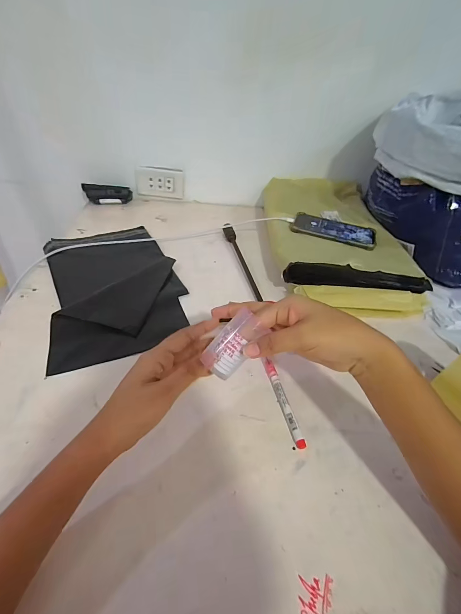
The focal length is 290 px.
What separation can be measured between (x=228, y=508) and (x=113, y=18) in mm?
853

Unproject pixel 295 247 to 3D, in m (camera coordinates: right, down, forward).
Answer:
(0.120, -0.110, 0.529)

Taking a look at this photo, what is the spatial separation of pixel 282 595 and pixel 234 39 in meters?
0.877

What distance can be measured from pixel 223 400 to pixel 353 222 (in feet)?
1.774

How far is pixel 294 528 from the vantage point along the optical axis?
0.269 meters

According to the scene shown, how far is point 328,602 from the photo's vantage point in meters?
0.235

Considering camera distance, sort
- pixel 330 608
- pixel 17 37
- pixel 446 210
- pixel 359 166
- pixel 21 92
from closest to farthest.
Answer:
pixel 330 608
pixel 446 210
pixel 17 37
pixel 21 92
pixel 359 166

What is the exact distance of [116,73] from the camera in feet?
2.052

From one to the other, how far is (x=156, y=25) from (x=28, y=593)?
0.876m

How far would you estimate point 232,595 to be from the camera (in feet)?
0.769

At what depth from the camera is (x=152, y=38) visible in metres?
0.595

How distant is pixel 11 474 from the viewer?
0.924 feet

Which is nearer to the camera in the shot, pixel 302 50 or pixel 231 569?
pixel 231 569

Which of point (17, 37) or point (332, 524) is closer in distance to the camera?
point (332, 524)

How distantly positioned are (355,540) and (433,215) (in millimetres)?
531

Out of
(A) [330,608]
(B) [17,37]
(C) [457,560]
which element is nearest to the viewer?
(A) [330,608]

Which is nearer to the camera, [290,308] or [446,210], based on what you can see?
[290,308]

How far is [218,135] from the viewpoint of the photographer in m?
0.700

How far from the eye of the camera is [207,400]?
0.355m

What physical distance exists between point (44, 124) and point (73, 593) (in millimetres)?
848

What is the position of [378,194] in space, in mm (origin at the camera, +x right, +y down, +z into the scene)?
(315, -240, 608)

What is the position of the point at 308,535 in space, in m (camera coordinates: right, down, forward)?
(0.073, 0.214, 0.267)

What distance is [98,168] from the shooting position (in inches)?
28.96
